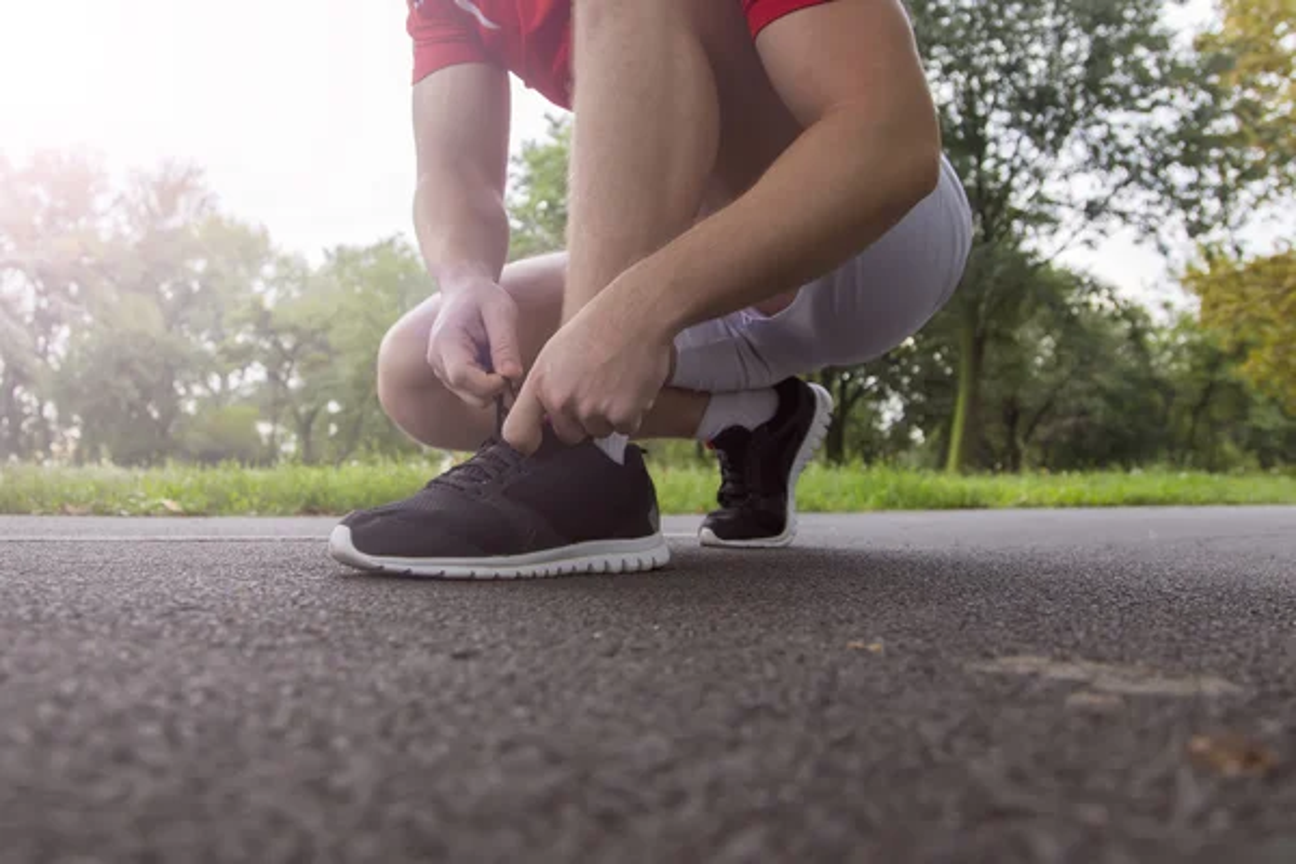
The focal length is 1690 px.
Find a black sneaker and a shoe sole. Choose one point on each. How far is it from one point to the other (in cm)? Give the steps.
Black sneaker: pixel (515, 519), depth: about 143.1 cm
Shoe sole: pixel (510, 564), depth: about 142.5 cm
Offset in the image plane: about 3.8 cm
Depth offset = 143.1 - 142.5 = 0.6 cm
Total distance = sqrt(offset in the image plane^2 + depth offset^2) = sqrt(3.8^2 + 0.6^2) = 3.8 cm
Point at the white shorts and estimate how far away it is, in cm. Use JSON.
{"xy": [841, 305], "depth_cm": 176.0}
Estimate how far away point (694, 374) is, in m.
1.801
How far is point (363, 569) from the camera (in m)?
1.419
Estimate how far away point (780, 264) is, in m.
1.338
